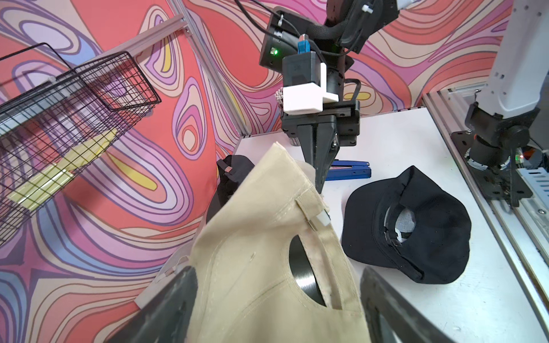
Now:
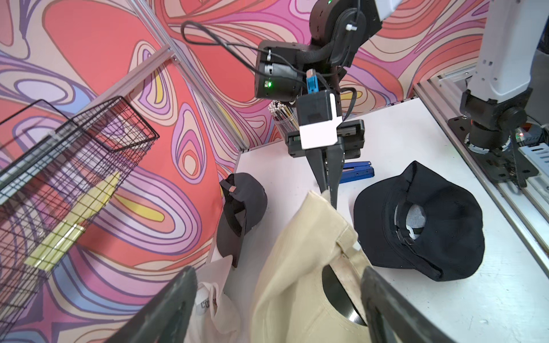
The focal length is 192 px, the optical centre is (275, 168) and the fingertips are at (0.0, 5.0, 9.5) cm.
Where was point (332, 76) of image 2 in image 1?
[339, 57]
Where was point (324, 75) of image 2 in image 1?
[331, 54]
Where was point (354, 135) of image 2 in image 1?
[349, 116]
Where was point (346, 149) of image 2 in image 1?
[341, 133]
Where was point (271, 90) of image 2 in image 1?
[276, 58]
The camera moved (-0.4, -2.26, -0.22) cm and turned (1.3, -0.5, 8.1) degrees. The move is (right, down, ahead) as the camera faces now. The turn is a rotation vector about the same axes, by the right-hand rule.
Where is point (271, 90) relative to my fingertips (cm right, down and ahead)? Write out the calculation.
Match in image 1: (276, 58)
Lens distortion: small, but non-square pixels can throw off triangulation
Estimated depth ≈ 26.0 cm
Right of the camera ≈ -0.6 cm
Down from the camera ≈ -9.9 cm
From the fingertips = (right, down, depth) - fingertips = (-0.6, -9.9, 26.0) - (0.0, 5.0, 9.5) = (-0.6, -14.9, 16.5) cm
Between the fingers? no
